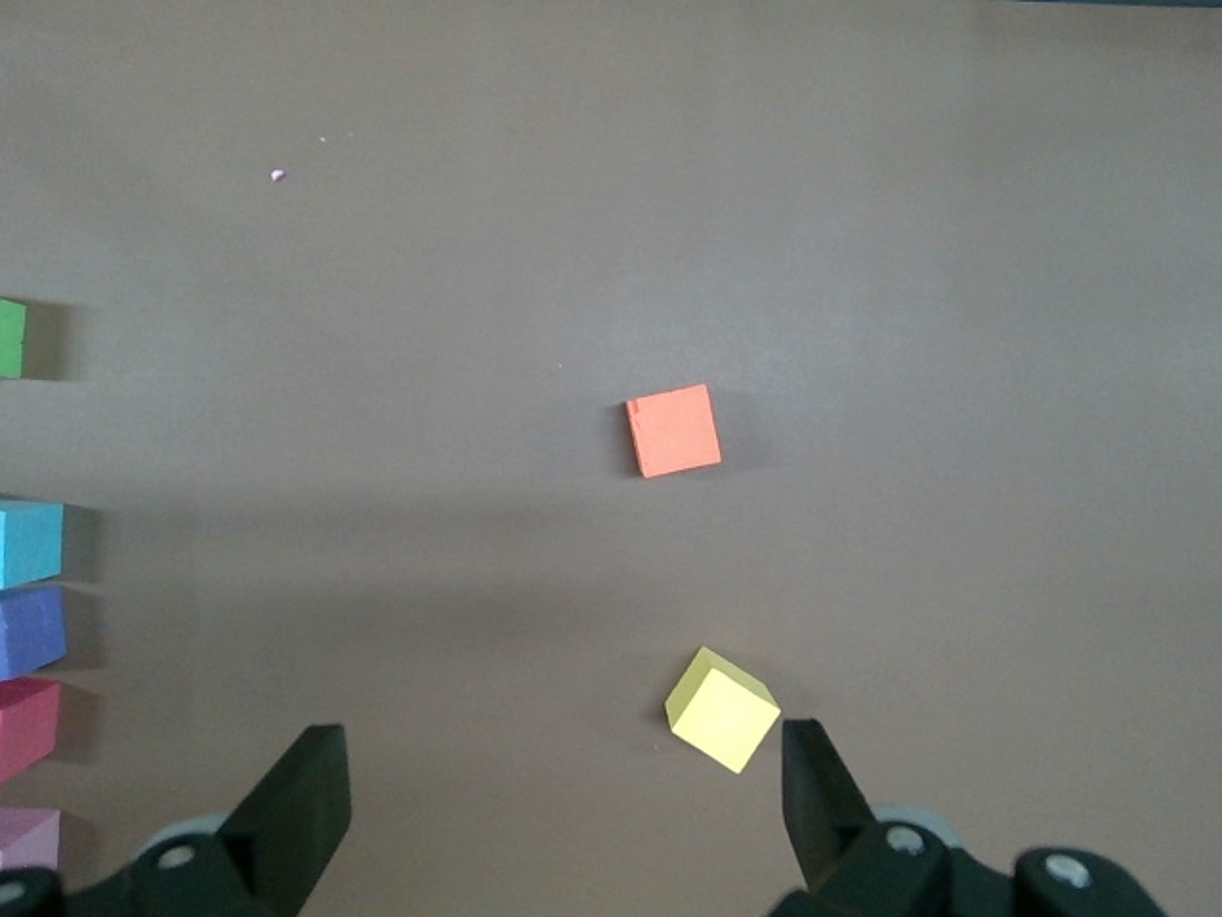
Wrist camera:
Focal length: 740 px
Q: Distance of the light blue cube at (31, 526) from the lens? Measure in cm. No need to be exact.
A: 56
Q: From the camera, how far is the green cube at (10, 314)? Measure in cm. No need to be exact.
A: 57
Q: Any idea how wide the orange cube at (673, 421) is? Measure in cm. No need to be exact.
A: 6
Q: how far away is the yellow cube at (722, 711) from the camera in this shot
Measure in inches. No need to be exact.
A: 22
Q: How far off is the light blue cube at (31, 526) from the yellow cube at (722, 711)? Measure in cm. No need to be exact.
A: 55
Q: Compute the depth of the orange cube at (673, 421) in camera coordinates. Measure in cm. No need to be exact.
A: 54
